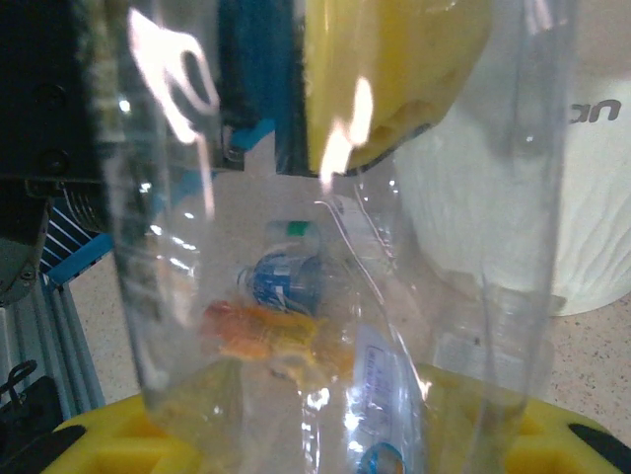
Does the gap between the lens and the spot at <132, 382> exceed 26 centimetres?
Yes
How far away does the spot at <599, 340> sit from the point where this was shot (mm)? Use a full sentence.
The distance between the lens and the spot at <599, 340> is 317 millimetres.
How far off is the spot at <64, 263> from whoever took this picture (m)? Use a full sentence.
The z-distance from the camera to the spot at <64, 263> is 0.618 metres.
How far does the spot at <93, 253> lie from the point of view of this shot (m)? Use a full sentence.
Measured from the camera, the spot at <93, 253> is 0.611 metres away.
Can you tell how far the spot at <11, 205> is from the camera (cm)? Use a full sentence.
The z-distance from the camera to the spot at <11, 205> is 17.2 centimetres.
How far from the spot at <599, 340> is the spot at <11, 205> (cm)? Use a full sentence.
The straight-line distance between the spot at <11, 205> and the spot at <599, 340> is 41.2 centimetres.
